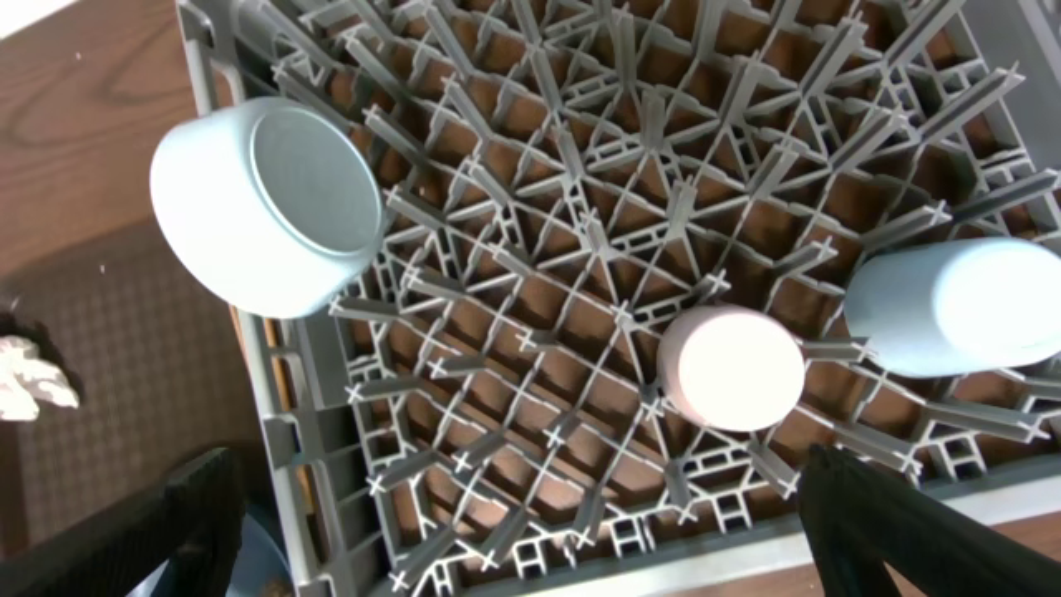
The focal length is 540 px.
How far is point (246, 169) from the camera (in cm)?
24.1
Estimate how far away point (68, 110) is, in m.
0.498
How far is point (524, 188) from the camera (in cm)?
38.2
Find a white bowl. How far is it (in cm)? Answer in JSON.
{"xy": [262, 183], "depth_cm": 24.3}
